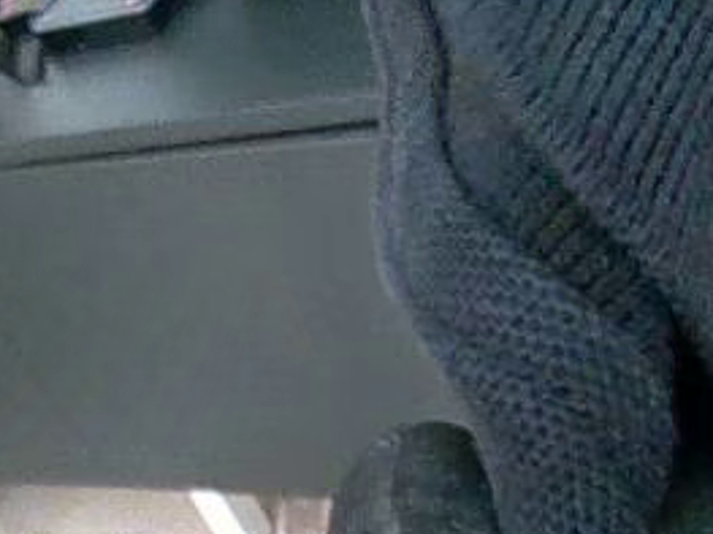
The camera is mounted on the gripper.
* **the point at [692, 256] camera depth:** 0.070 m.
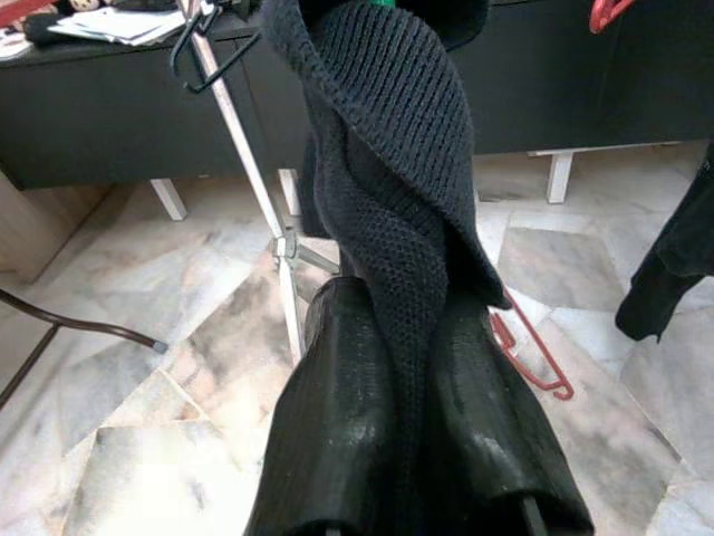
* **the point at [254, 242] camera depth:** 1.254 m.
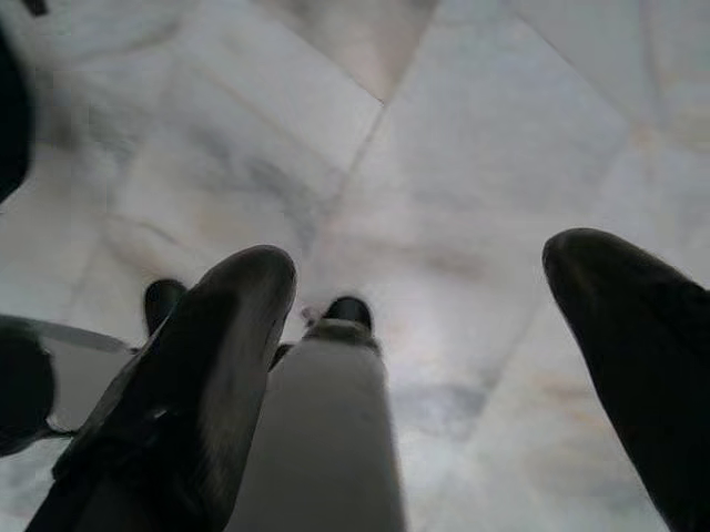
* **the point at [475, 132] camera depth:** 0.585 m.
